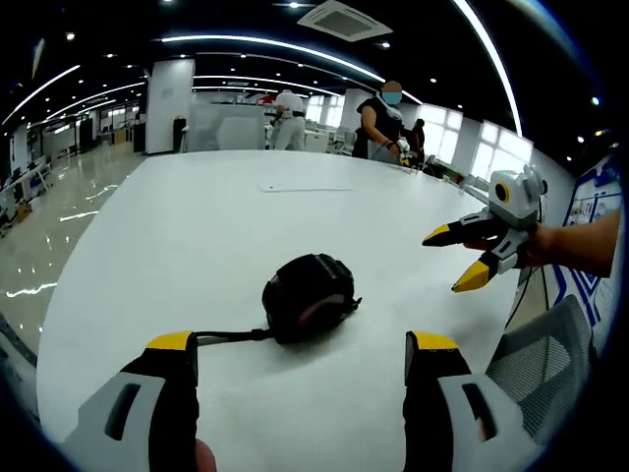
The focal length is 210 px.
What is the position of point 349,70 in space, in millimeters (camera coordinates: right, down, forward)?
(983, -4234, 3850)

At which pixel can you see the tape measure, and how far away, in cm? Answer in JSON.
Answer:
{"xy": [307, 296], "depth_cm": 15.9}

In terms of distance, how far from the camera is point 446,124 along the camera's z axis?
428.4 centimetres

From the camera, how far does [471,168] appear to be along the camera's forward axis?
405.2 centimetres

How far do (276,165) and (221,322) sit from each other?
2.286 feet

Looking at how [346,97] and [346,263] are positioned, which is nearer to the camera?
[346,263]

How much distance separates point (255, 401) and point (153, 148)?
15.784 feet

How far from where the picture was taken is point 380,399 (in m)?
0.148

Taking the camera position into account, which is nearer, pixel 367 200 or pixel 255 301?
pixel 255 301

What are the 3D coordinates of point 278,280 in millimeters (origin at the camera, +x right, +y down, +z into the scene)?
(-27, 35, 174)

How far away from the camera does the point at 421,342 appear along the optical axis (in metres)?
0.086

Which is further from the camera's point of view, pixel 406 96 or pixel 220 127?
pixel 406 96

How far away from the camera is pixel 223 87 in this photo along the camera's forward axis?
473.4 centimetres

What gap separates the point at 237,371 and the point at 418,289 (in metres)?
0.284

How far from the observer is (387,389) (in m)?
0.158

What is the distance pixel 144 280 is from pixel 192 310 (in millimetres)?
92

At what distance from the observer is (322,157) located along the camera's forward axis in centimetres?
108.5

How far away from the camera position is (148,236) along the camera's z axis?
286 millimetres
